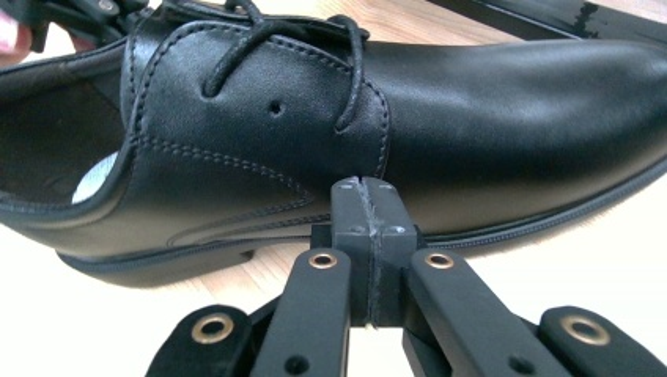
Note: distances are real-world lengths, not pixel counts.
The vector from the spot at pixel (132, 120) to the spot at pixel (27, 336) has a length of 18 cm.
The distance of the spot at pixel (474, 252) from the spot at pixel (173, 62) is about 13 cm.
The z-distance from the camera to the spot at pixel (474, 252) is 14 cm.
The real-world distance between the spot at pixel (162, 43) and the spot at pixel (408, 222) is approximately 8 cm.
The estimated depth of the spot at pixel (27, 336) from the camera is 18 cm.
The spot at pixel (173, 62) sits 9 cm from the camera.
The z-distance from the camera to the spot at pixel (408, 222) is 8 cm.
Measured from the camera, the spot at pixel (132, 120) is 9 cm away.
